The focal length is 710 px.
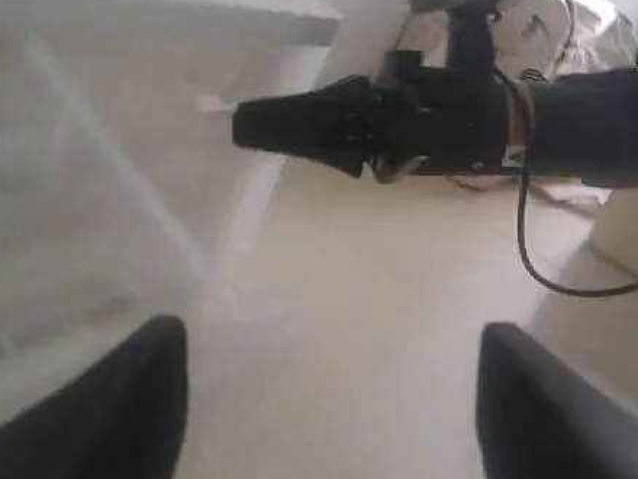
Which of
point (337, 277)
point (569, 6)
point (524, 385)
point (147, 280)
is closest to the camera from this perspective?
point (524, 385)

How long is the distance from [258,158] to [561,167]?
0.590 ft

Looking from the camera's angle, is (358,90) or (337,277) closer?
(358,90)

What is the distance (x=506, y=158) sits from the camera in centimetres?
38.5

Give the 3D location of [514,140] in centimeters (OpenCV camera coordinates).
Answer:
(10.5, -5.4, 38.0)

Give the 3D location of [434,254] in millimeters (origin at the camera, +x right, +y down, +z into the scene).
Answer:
(122, 16, 750)

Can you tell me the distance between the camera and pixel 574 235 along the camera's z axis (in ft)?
3.106

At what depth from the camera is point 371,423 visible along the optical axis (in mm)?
492

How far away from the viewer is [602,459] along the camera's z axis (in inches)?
2.90

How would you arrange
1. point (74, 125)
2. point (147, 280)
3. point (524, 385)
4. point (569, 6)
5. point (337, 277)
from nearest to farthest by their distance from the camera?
point (524, 385) → point (74, 125) → point (147, 280) → point (337, 277) → point (569, 6)

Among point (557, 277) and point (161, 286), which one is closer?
point (161, 286)

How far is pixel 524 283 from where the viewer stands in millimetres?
761

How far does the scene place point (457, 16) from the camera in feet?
1.239

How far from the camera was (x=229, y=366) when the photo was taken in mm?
495

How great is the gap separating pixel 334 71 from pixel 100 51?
0.636 m

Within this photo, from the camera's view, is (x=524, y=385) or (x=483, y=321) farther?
(x=483, y=321)

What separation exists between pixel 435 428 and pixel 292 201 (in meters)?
0.315

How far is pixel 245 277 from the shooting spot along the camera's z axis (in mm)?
593

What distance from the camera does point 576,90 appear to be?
39.5cm

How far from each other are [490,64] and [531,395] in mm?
322

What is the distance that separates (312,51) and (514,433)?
0.339m

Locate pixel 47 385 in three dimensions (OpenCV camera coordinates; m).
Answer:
(-0.152, 0.081, 0.414)

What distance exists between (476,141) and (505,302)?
372 millimetres
